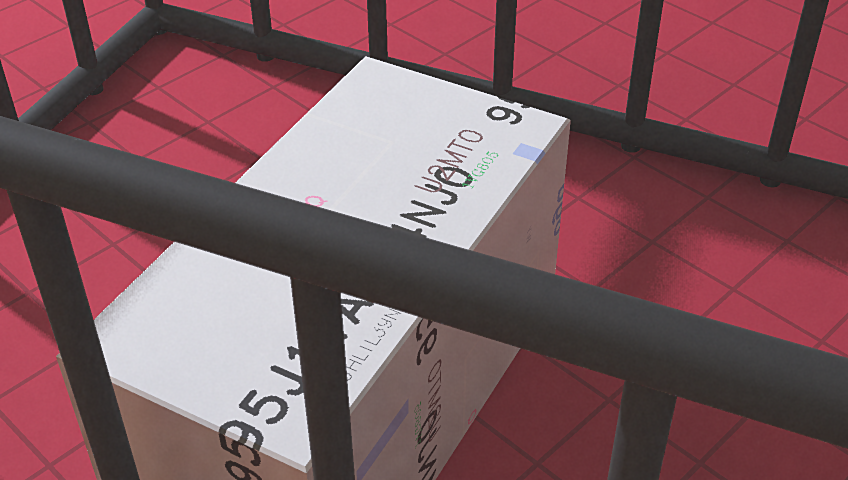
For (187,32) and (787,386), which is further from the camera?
(187,32)

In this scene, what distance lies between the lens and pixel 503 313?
0.483 ft

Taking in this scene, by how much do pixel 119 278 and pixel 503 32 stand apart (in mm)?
153

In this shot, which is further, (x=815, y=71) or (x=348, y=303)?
(x=815, y=71)

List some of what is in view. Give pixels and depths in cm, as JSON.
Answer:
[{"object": "box", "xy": [406, 373], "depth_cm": 25.8}]

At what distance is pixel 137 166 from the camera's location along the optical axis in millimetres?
165

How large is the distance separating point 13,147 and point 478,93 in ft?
0.550

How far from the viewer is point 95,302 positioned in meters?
0.356

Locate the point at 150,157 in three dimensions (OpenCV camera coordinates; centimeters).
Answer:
(-9.7, -2.9, 40.9)

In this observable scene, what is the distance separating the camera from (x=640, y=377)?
14.4 cm

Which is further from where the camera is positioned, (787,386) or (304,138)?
(304,138)

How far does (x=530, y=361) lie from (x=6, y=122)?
197 millimetres

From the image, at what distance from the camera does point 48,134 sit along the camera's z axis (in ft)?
0.561

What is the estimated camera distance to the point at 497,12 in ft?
1.297

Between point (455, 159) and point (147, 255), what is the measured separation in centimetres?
12.6

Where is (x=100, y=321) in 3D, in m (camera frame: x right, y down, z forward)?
(-0.071, 0.018, 0.255)

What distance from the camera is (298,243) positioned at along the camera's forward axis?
0.511 feet

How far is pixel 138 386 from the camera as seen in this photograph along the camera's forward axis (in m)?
0.241
